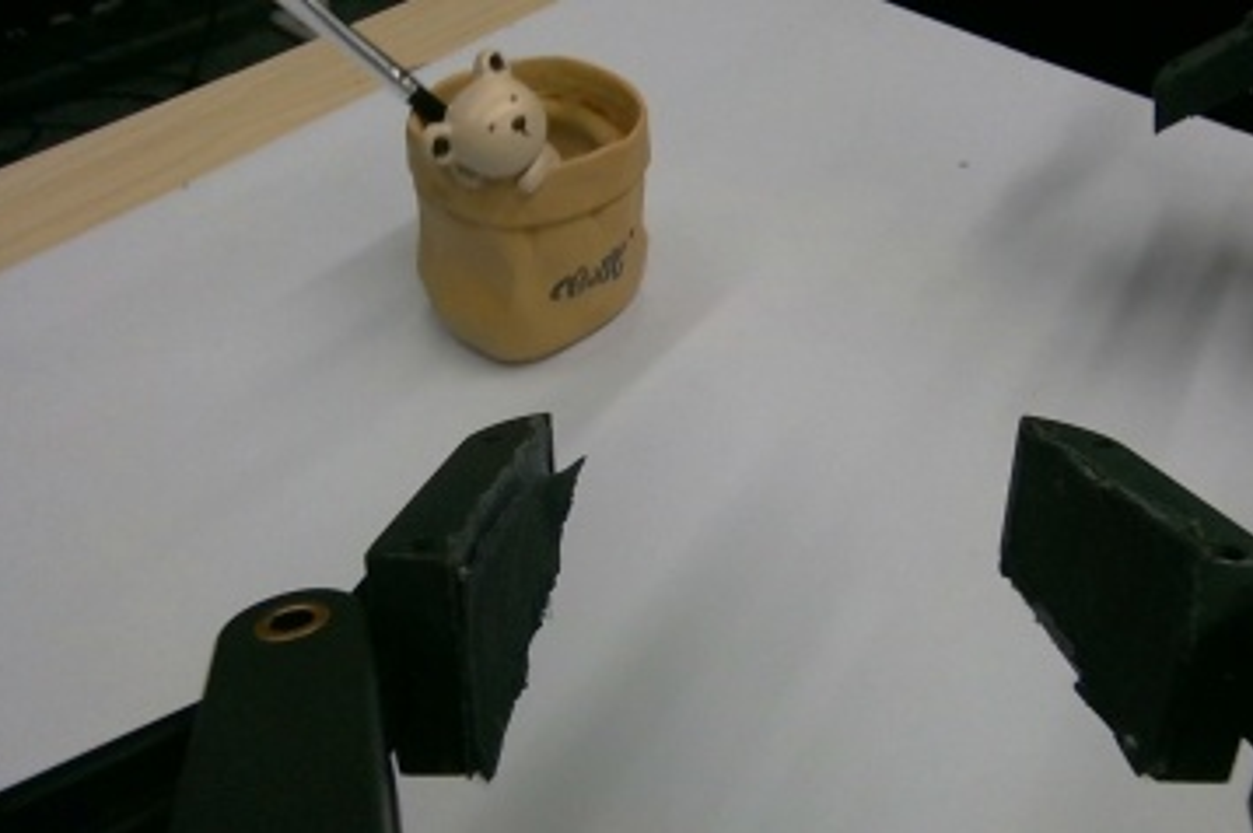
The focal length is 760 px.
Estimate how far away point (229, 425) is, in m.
0.252
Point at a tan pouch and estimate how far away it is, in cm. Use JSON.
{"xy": [530, 257], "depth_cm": 24.4}
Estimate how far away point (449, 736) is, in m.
0.071
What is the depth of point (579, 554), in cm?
23.8
